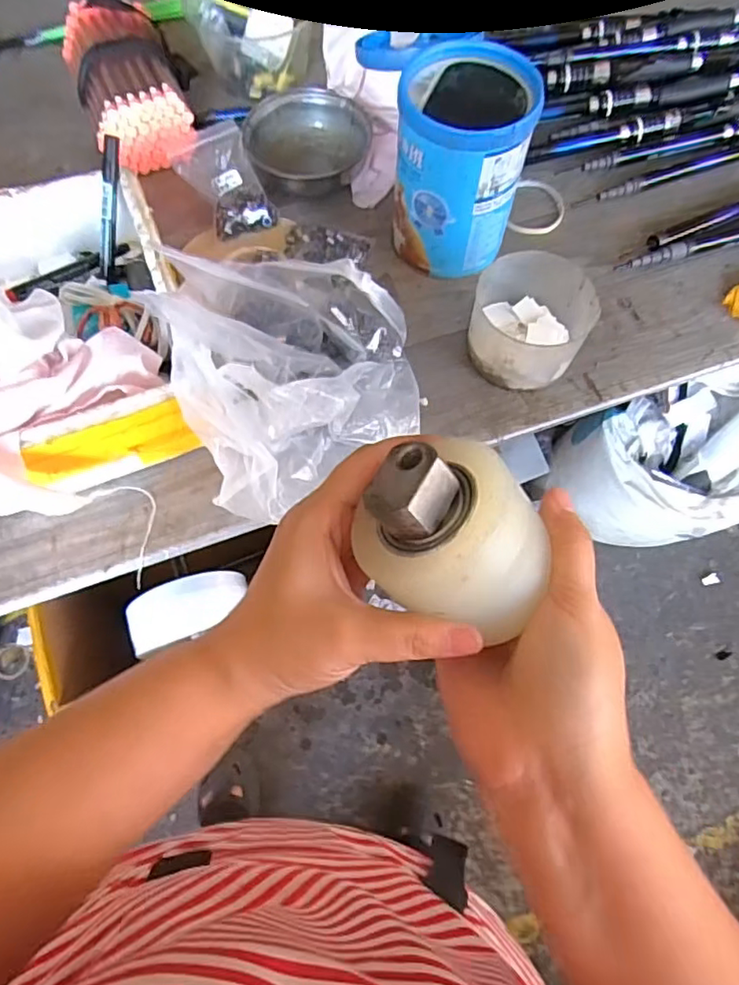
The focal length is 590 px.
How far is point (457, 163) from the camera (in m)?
0.545
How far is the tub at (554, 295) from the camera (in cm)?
59.8
